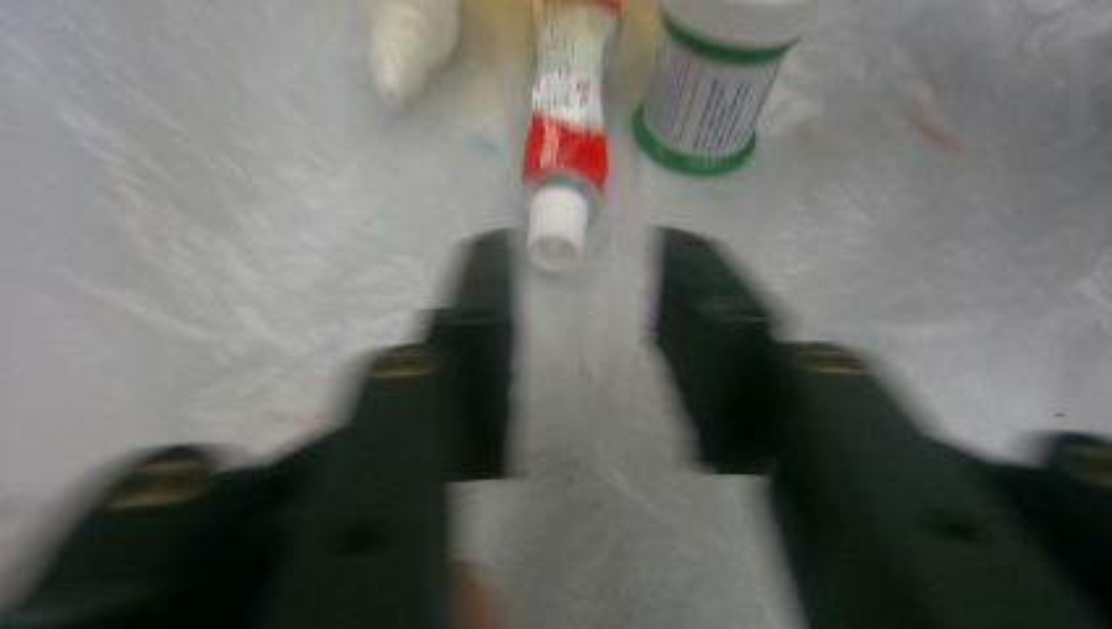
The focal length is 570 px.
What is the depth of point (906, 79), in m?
0.220
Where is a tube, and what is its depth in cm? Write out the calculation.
Position in the image: (565, 166)
Edges: (527, 132), (603, 137)
Size in the image = √((603 - 527)² + (137 - 132)²) = 76 px
True size ≈ 2.3 cm
Depth = focal length × true size / size in the image = 570 × 2.3 / 76 = 17.2 cm
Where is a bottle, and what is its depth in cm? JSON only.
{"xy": [730, 38], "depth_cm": 15.4}
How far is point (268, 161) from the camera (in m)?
0.174
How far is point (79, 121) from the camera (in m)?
0.180
